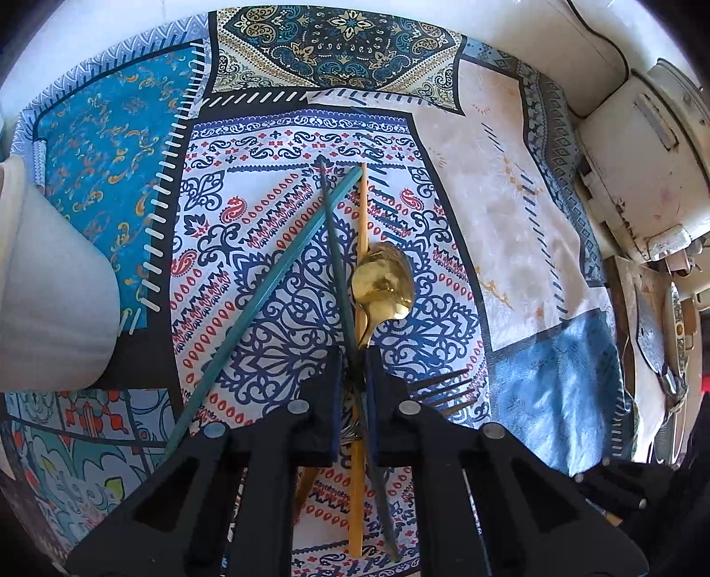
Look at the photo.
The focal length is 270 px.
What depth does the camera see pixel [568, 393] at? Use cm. 15.9
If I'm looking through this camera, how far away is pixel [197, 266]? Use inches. 4.8
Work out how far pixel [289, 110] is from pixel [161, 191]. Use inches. 4.2
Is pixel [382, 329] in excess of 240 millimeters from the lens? No
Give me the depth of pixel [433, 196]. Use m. 0.174
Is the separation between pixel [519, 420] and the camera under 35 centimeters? Yes
